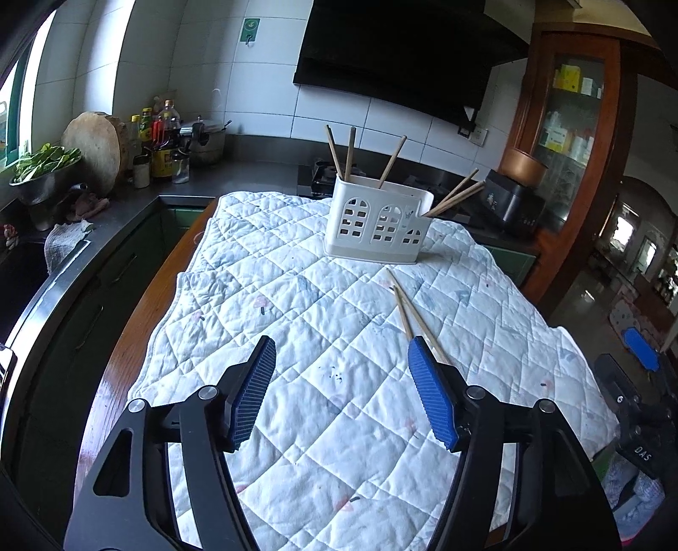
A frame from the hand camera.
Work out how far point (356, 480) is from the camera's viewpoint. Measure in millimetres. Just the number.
184
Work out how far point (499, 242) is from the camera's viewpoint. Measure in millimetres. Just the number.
918
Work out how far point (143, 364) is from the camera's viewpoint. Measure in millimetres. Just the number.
225
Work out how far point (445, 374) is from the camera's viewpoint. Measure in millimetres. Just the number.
86
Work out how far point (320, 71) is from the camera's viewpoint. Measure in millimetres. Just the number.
853
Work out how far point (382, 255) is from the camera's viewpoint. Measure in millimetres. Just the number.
497
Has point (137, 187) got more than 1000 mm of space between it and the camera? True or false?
False.
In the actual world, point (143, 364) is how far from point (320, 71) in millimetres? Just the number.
1148
